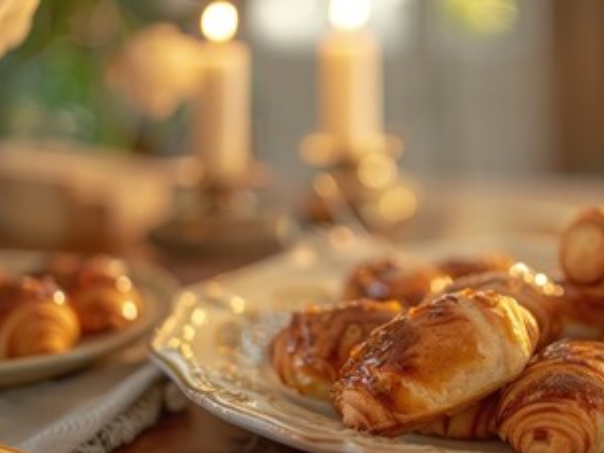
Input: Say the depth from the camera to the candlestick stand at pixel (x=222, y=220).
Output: 1.42 meters
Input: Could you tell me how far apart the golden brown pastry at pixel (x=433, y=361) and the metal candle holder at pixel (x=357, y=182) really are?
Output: 0.56 meters
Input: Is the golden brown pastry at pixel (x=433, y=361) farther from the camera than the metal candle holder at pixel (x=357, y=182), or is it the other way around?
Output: the metal candle holder
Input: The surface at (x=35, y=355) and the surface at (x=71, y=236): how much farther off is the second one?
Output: 0.35 meters
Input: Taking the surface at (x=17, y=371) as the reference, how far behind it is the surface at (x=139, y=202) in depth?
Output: 0.41 meters
